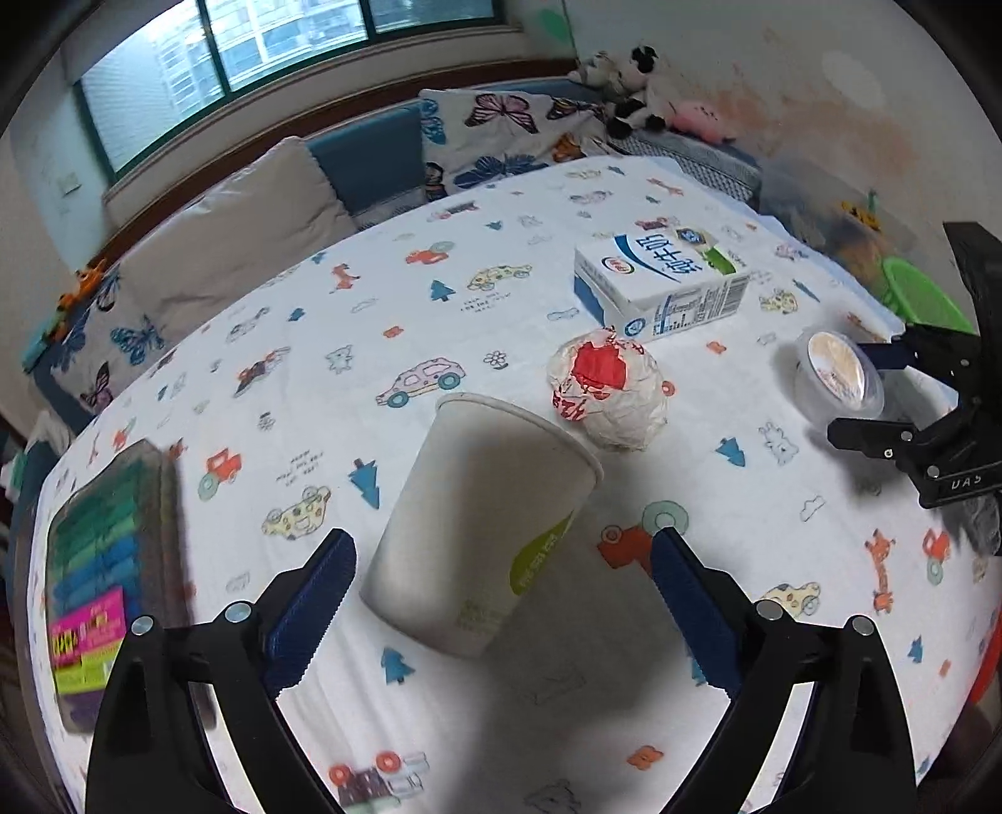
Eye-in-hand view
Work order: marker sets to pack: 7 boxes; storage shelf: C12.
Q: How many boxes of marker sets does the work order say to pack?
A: The work order says to pack 7 boxes of marker sets.
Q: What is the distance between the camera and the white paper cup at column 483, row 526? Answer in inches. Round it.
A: 5 inches
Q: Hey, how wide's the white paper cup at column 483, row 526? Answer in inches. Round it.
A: 2 inches
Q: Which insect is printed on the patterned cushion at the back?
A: Butterfly
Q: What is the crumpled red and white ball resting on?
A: The white printed tablecloth
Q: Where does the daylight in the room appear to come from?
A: The window at the back
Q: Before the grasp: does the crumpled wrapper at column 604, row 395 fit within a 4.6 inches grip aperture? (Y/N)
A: Y
